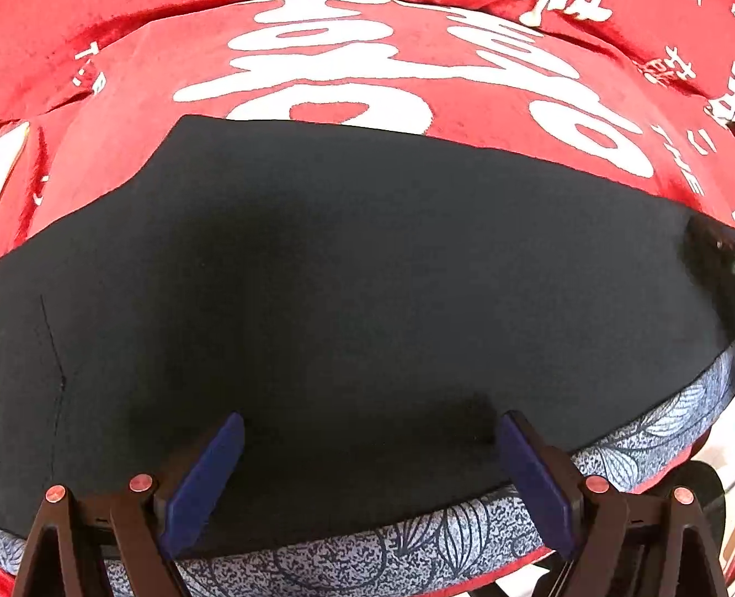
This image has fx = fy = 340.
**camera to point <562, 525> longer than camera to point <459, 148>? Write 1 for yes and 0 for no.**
0

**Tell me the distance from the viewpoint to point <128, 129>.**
about 0.172 meters

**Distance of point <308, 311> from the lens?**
about 0.122 meters

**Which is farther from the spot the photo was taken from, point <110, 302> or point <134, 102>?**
point <134, 102>

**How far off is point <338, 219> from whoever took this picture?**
about 0.135 meters

